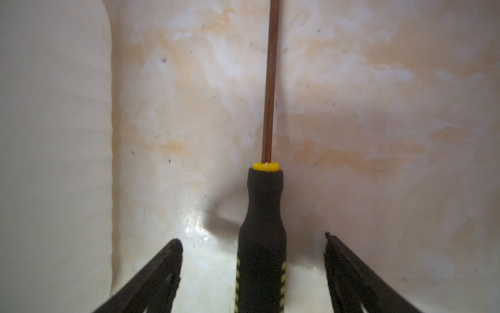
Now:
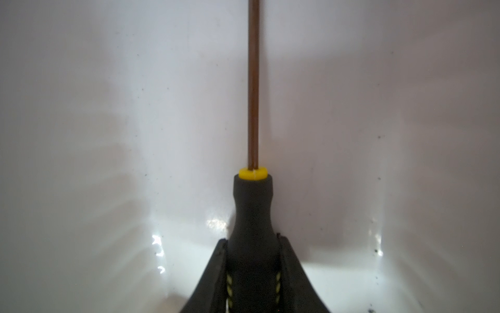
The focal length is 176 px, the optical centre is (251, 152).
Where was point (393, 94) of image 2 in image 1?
[114, 127]
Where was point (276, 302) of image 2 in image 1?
on the gripper
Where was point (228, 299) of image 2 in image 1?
on the gripper
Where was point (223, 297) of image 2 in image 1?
on the gripper
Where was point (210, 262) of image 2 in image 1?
on the gripper
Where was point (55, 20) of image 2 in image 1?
out of view
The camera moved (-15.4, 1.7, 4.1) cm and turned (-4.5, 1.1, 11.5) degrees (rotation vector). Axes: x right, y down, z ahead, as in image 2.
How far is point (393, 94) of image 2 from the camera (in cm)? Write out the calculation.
Same point in image 1: (114, 127)
Lens distortion: small
With the camera's turn undone = (114, 127) rotated by (4.5, -1.1, -11.5) degrees = (104, 141)
Parallax in x = 104 - 393 = -289 px
Pixels from centre = 104 - 251 = -147 px
Depth = (focal length * move right - pixels from centre * move ahead) / parallax = (176 * (-15.4) - (-147) * 4.1) / (-289) = (-2710.4 - (-602.7)) / (-289) = -2107.7 / (-289) = 7.3 cm
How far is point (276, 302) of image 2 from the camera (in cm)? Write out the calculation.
Same point in image 1: it moves with the camera, so can't triangulate
Depth: about 8.0 cm
